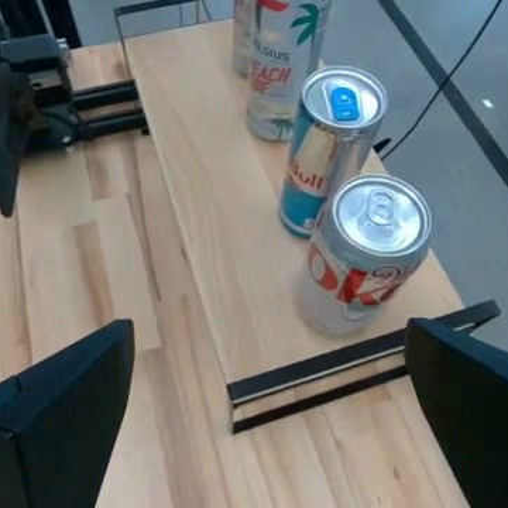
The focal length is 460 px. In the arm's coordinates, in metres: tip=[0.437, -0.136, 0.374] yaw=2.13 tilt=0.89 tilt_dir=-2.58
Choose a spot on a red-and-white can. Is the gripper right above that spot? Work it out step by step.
Red-and-white can: at (366, 254)
Spot straight below the gripper: (240, 478)
Gap right in the picture: about 0.061 m
Gap up in the picture: about 0.087 m
Picture right, in the arm's axes = (cos(yaw), sin(yaw)) = (cos(2.13), sin(2.13)) = (-0.531, 0.848)
Picture up, in the arm's axes = (-sin(yaw), cos(yaw)) = (-0.848, -0.531)
Move = gap right * picture right + gap up * picture up = 0.061 * (-0.531, 0.848) + 0.087 * (-0.848, -0.531) = (-0.106, 0.006) m
Goal = tip + move = (0.437, -0.136) + (-0.106, 0.006) = (0.331, -0.130) m
Length of the move = sqrt((-0.106)^2 + 0.006^2) = 0.106 m
Lined up (within 0.02 m)? 0.106 >= 0.02, so no
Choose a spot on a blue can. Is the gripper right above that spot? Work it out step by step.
Blue can: at (330, 147)
Spot straight below the gripper: (240, 478)
Gap right in the picture: about 0.052 m
Gap up in the picture: about 0.164 m
Picture right, in the arm's axes = (cos(yaw), sin(yaw)) = (cos(2.13), sin(2.13)) = (-0.531, 0.848)
Picture up, in the arm's axes = (-sin(yaw), cos(yaw)) = (-0.848, -0.531)
Move = gap right * picture right + gap up * picture up = 0.052 * (-0.531, 0.848) + 0.164 * (-0.848, -0.531) = (-0.167, -0.043) m
Goal = tip + move = (0.437, -0.136) + (-0.167, -0.043) = (0.270, -0.179) m
Length of the move = sqrt((-0.167)^2 + (-0.043)^2) = 0.172 m
Lined up (within 0.02 m)? 0.172 >= 0.02, so no
